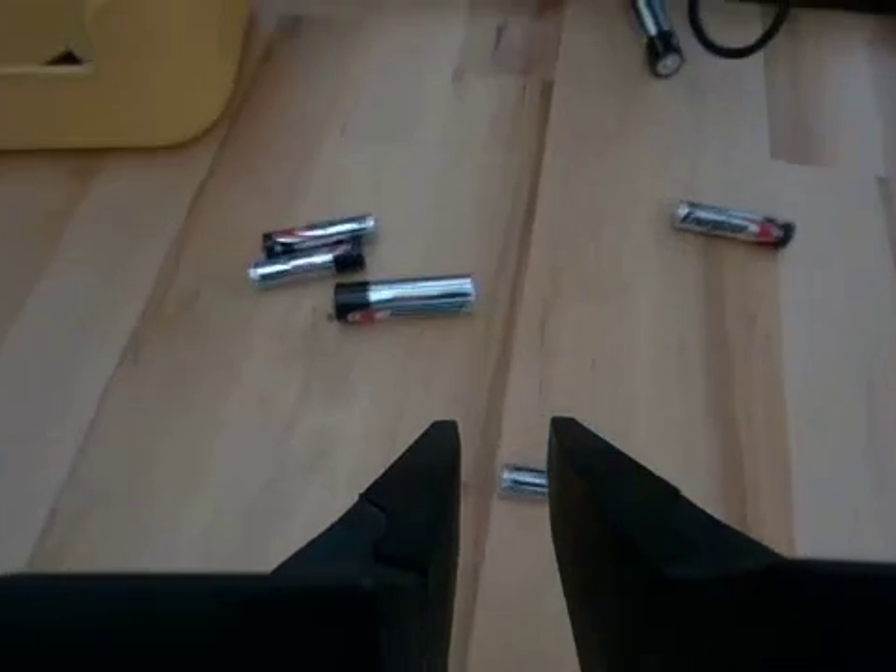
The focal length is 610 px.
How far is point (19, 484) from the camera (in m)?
0.198
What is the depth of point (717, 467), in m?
0.194
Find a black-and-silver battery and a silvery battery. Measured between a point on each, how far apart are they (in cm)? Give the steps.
Black-and-silver battery: at (415, 297), depth ≈ 21.5 cm
Silvery battery: at (523, 482), depth ≈ 19.2 cm
Difference across the image ≈ 6.9 cm
Depth difference = 21.5 - 19.2 = 2.3 cm
Distance = sqrt(difference across the image^2 + depth difference^2) = sqrt(6.9^2 + 2.3^2) = 7.3 cm
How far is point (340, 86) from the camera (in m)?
0.277
